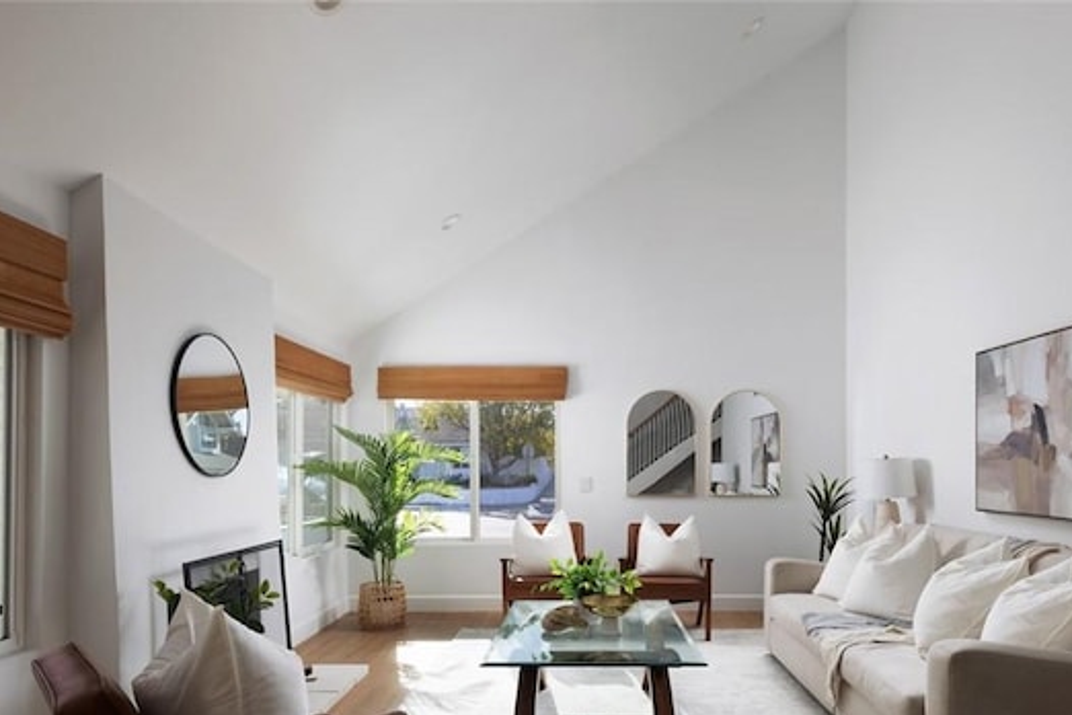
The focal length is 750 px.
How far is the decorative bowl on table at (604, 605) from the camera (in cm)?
384.6
